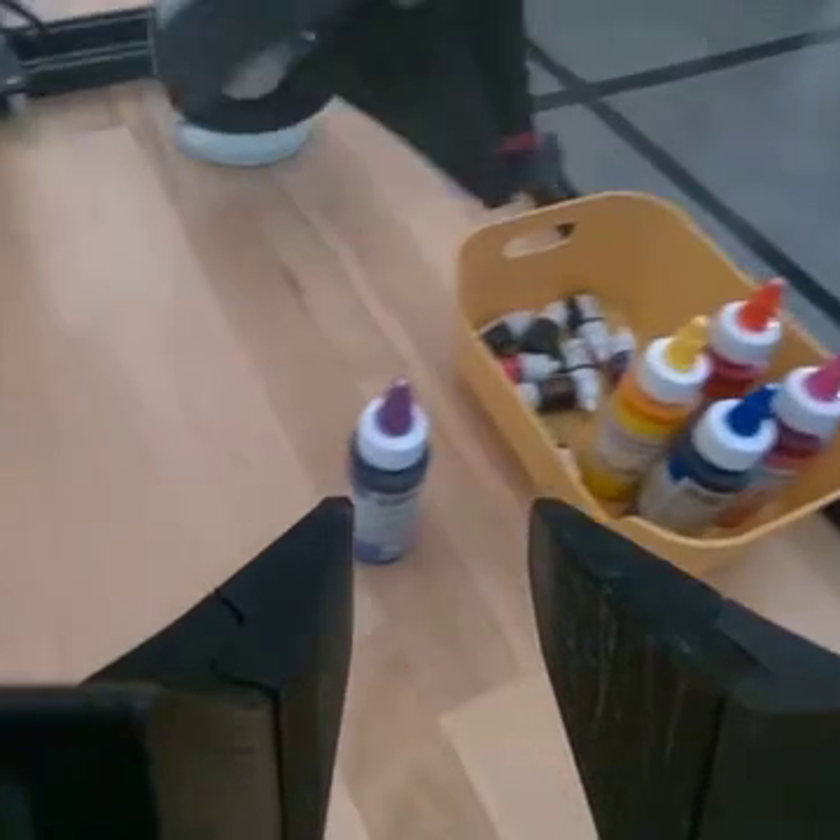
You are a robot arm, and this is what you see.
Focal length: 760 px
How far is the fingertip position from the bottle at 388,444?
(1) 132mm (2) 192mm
(2) 192mm
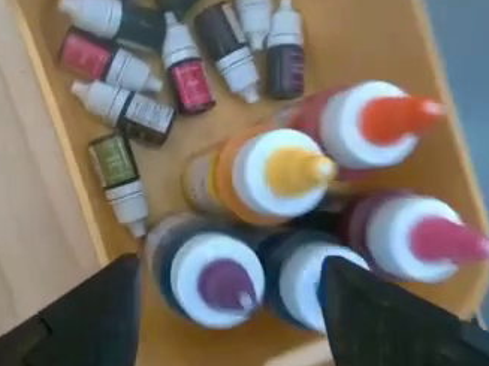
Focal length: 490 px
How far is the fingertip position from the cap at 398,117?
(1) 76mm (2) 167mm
(1) 76mm
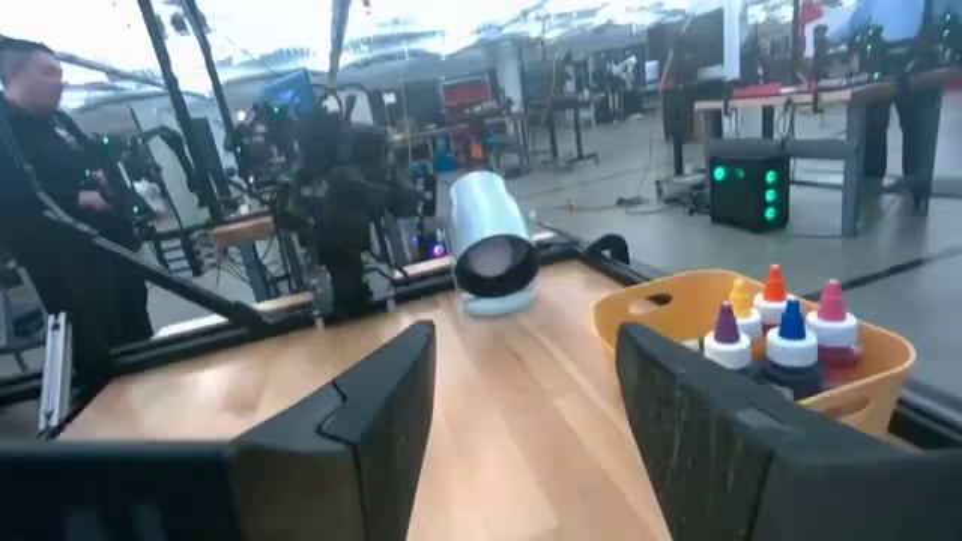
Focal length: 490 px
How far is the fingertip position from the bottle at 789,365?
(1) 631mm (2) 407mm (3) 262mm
(3) 262mm
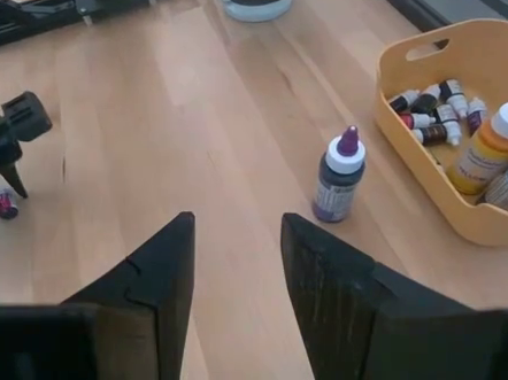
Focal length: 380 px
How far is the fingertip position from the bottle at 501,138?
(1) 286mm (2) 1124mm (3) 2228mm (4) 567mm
(1) 286mm
